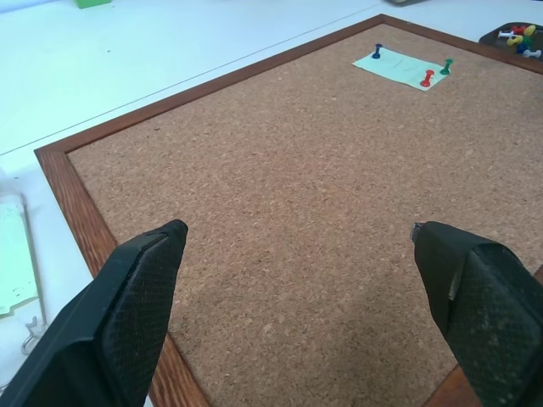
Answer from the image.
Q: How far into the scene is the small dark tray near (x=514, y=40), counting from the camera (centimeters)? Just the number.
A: 32.2
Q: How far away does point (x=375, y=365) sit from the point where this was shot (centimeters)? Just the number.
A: 13.3
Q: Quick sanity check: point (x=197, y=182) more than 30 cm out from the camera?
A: no
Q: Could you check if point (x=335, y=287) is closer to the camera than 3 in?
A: no
